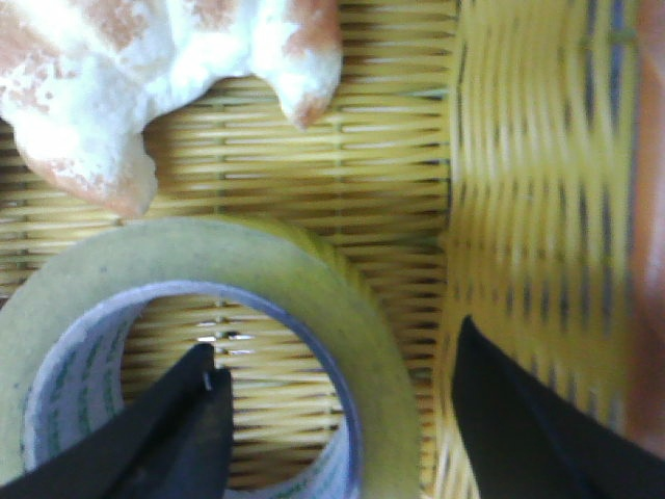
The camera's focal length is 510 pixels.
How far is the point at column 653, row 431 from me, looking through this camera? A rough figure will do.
That's 11 centimeters.
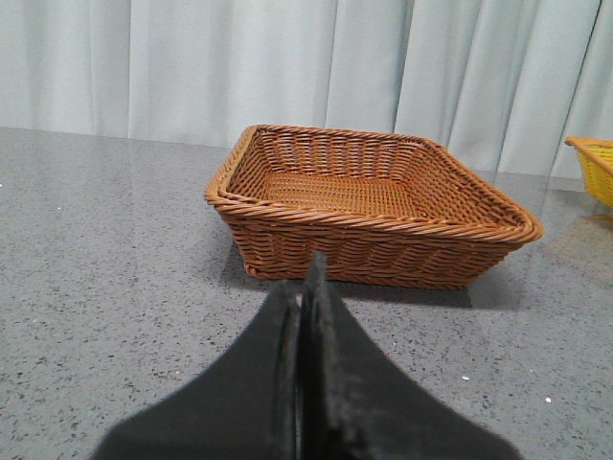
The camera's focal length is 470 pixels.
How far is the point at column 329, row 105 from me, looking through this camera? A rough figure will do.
That's 76 centimeters.
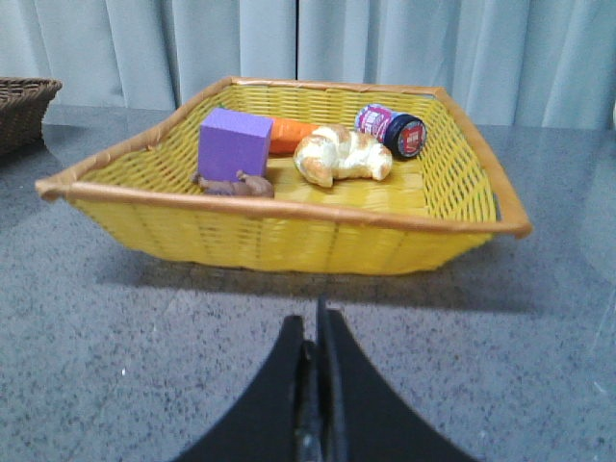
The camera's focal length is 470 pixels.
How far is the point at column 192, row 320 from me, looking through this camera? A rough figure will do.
That's 29 centimeters.
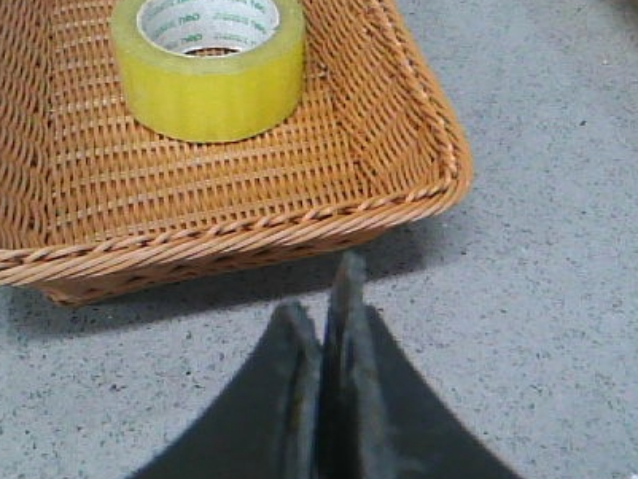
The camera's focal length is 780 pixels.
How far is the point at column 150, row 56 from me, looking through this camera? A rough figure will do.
That's 42 centimeters.
